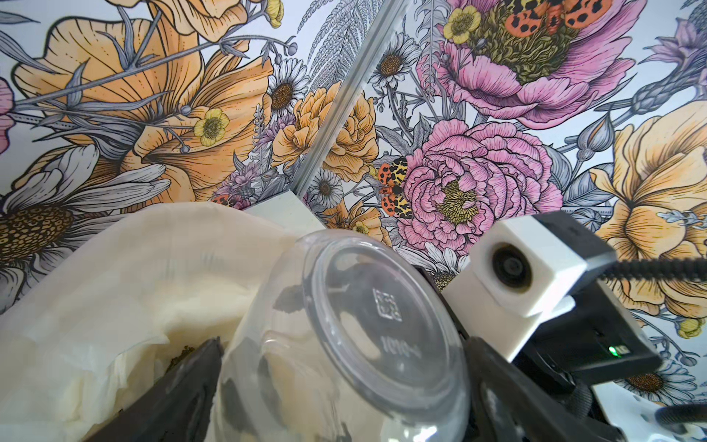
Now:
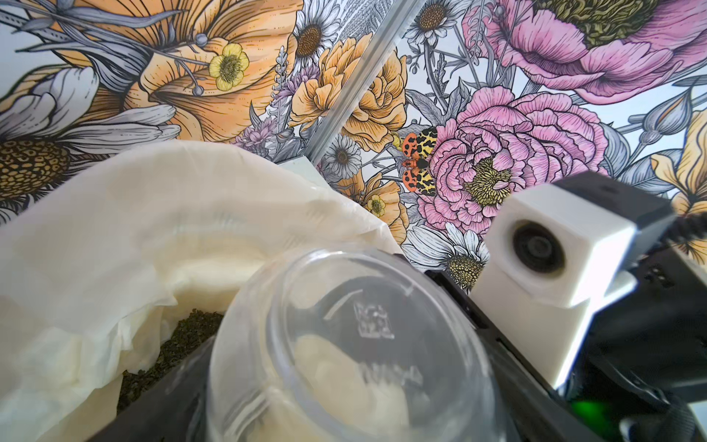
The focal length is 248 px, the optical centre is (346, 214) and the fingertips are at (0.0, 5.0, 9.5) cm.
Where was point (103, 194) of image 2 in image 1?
[105, 257]
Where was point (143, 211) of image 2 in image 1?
[135, 265]
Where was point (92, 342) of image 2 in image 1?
[94, 379]
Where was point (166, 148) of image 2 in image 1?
[153, 212]
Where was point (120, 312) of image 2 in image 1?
[116, 350]
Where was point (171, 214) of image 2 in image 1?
[161, 265]
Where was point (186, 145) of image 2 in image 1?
[171, 207]
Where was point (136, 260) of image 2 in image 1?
[131, 307]
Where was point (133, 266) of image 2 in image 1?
[128, 312]
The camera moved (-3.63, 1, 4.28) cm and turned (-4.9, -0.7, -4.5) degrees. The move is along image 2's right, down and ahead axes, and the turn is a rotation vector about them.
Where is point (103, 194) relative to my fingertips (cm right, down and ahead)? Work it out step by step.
Match in image 1: (105, 257)
Lens distortion: small, but non-square pixels can throw off triangulation
Estimated depth ≈ 13.4 cm
Right of the camera = (x − centre x) × depth ÷ focal length = (103 − 346) × 13.4 ÷ 248 = -13.1 cm
Down from the camera = (y − centre y) × depth ÷ focal length = (194 − 214) × 13.4 ÷ 248 = -1.1 cm
Offset = (right, down, depth) − fingertips = (-13.1, -1.1, 13.4) − (0.0, 5.0, 9.5) = (-13.1, -6.1, 3.9) cm
If I closed now, would that point be between the fingertips? no
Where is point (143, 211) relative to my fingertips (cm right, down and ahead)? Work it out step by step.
Match in image 1: (135, 265)
Lens distortion: small, but non-square pixels can throw off triangulation
Estimated depth ≈ 16.4 cm
Right of the camera = (x − centre x) × depth ÷ focal length = (143 − 346) × 16.4 ÷ 248 = -13.4 cm
Down from the camera = (y − centre y) × depth ÷ focal length = (211 − 214) × 16.4 ÷ 248 = -0.2 cm
Offset = (right, down, depth) − fingertips = (-13.4, -0.2, 16.4) − (0.0, 5.0, 9.5) = (-13.4, -5.2, 6.9) cm
If I closed now, would that point be between the fingertips? no
